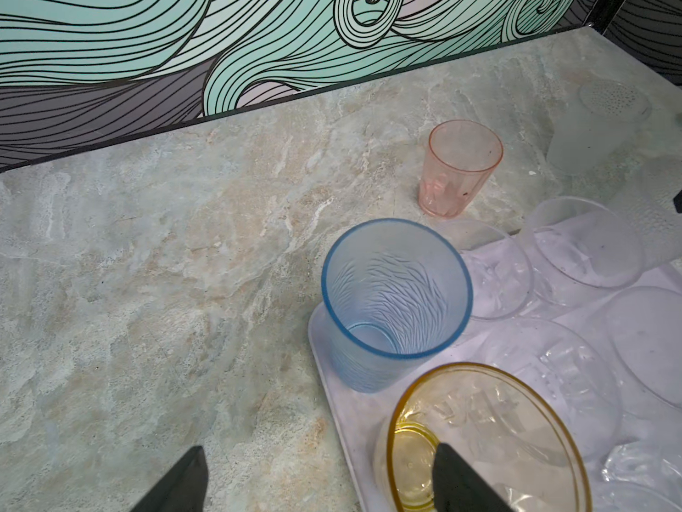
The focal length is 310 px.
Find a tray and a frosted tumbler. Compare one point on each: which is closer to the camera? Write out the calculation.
Tray: at (359, 411), depth: about 27.4 cm
Frosted tumbler: at (609, 108), depth: about 33.9 cm
Depths: 27.4 < 33.9
Answer: tray
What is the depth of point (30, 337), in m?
0.316
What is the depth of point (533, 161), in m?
0.414
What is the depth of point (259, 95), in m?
0.507
